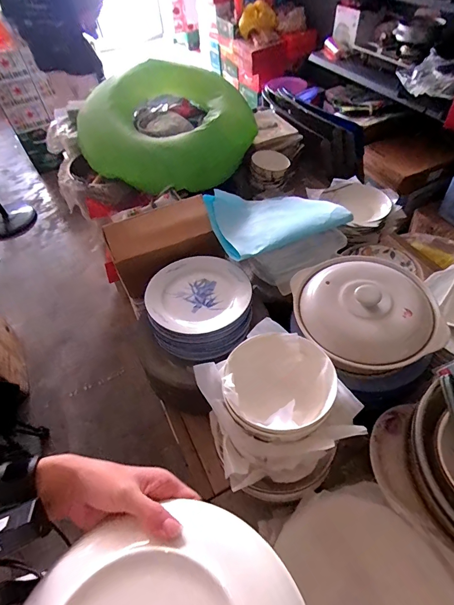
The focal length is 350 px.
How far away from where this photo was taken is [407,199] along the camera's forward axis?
186.8 centimetres

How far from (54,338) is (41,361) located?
13.8 centimetres

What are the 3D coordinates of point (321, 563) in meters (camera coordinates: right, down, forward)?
(0.137, 0.378, 0.504)

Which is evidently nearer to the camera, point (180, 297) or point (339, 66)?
point (180, 297)

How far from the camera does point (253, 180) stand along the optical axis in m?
1.060

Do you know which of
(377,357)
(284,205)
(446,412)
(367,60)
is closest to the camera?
(446,412)

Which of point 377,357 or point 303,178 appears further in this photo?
point 303,178

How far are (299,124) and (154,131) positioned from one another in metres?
0.500

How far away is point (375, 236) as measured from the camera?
940 mm

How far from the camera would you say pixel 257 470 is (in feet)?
1.649

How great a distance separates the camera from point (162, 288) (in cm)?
69.4

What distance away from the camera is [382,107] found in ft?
6.558

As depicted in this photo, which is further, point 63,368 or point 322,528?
point 63,368

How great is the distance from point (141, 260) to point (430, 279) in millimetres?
649

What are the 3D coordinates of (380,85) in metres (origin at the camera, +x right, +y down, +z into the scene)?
(0.897, -1.275, 2.040)

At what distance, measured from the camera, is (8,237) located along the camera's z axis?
8.156 feet

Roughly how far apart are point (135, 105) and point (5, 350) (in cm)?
128.0

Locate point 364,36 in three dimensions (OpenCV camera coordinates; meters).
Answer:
(0.830, -1.607, 2.099)

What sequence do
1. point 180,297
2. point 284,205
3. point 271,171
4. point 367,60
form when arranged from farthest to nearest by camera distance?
point 367,60 > point 271,171 > point 284,205 > point 180,297

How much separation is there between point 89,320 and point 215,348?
1562 millimetres

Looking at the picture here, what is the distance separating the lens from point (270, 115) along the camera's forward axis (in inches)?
50.12

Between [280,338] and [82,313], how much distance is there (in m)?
1.743

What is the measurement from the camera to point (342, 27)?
2155mm
